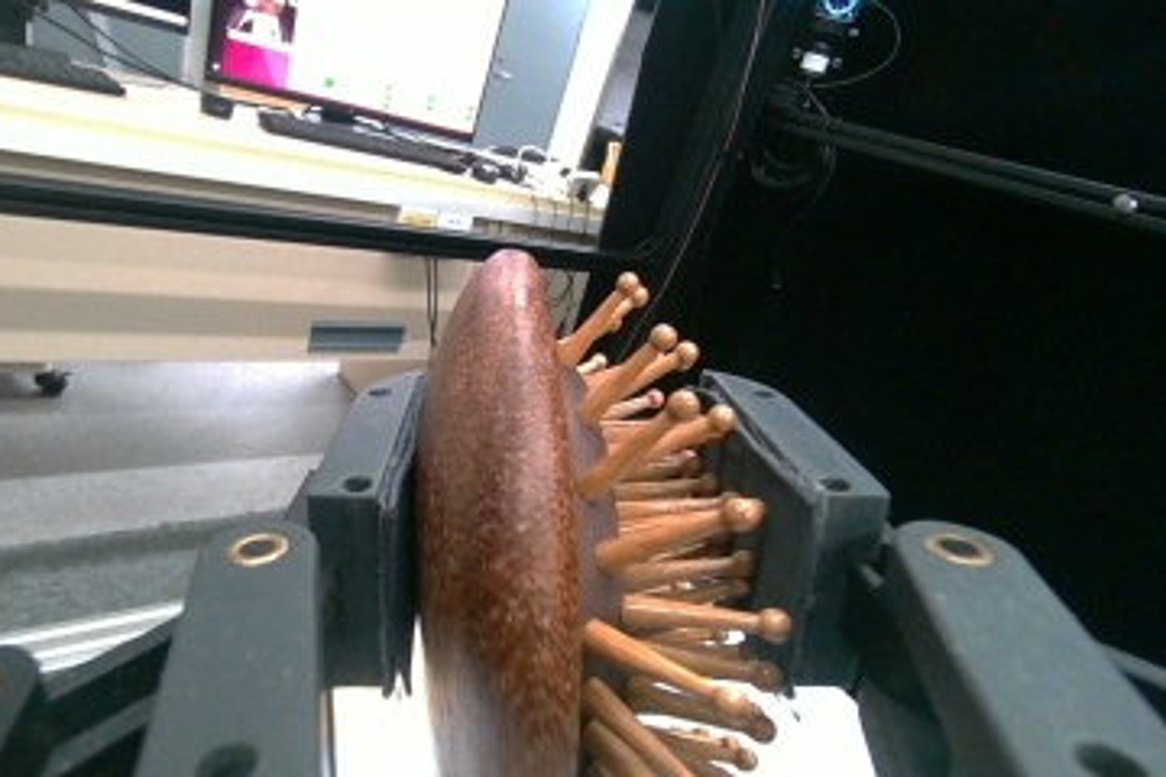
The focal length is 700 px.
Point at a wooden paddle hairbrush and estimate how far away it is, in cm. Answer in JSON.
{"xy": [565, 548], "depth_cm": 7.0}
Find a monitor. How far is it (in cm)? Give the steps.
Pixel: (361, 56)
Edge pixels: (205, 69), (487, 69)
Apparent size = 487 − 205 = 282 px
Actual size ≈ 61.7 cm
Distance from the camera = focal length × actual size ÷ apparent size = 700 × 61.7 ÷ 282 = 153.2 cm
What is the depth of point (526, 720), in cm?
6.5
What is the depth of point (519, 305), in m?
0.090
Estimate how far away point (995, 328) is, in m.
1.082
